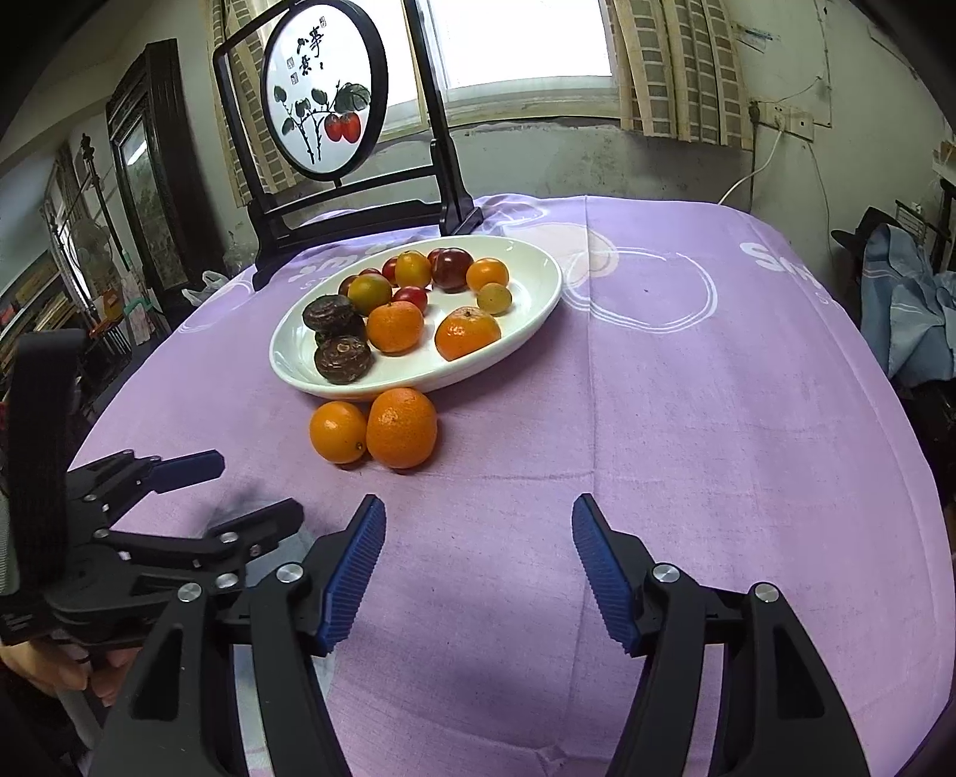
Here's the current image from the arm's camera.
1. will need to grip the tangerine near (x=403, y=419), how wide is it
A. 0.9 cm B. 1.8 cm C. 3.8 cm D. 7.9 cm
C
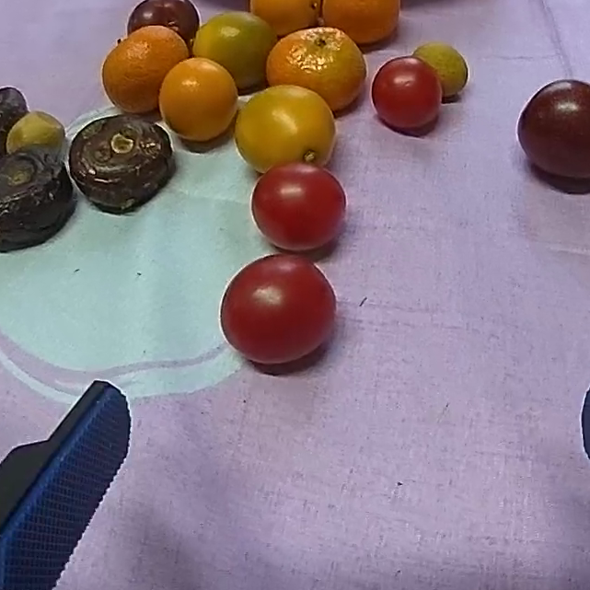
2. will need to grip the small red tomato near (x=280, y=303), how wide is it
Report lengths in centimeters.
3.2 cm
